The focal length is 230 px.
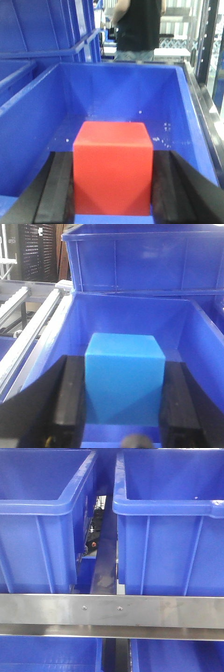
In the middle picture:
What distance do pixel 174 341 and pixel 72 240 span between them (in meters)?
0.411

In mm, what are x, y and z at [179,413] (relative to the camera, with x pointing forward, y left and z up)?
(79, -23, -26)

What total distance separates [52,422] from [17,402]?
1.3 centimetres

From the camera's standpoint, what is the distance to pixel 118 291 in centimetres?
66.5

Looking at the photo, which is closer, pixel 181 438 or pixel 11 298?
pixel 181 438

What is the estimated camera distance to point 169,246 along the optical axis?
1.946 ft

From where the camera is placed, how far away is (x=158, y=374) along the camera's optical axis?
0.102 metres

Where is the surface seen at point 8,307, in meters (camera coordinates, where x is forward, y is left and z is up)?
(0.921, 0.408, 0.114)

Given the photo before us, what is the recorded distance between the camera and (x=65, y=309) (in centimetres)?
55.7

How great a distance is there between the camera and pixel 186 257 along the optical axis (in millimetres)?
608

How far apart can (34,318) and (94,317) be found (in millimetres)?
298

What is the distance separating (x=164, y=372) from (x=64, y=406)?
0.045 metres

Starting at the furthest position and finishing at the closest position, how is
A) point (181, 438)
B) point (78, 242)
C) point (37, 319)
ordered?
point (37, 319), point (78, 242), point (181, 438)

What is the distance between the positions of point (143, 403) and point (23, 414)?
0.181 feet

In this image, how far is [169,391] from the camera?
93 millimetres

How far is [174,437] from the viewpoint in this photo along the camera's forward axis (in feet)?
0.246

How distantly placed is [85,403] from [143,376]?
0.028 meters

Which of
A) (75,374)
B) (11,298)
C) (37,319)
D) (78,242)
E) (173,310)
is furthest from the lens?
(11,298)

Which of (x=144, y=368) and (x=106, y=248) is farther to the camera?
(x=106, y=248)

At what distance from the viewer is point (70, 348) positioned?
565 millimetres

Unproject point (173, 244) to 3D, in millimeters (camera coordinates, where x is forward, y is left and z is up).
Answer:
(590, -162, 240)

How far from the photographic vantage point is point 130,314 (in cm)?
66.5

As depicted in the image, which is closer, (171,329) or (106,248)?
(106,248)
